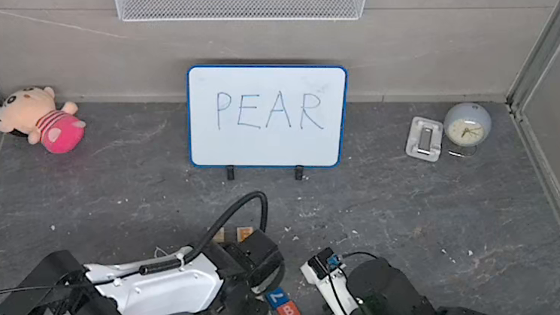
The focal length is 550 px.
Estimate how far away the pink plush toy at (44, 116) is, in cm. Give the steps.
Actual span ≈ 19.0 cm
Endpoints: (2, 98), (87, 135)
Apparent span = sqrt((87 - 2)^2 + (135 - 98)^2) = 93 px
Distance from the camera = focal length * actual span / apparent span = 550 * 19.0 / 93 = 112.4 cm
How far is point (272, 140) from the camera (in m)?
1.06
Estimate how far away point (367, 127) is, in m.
1.19
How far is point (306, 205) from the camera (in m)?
1.06
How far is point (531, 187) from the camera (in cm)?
109.2
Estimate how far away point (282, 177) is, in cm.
110.2
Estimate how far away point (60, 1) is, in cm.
107.1
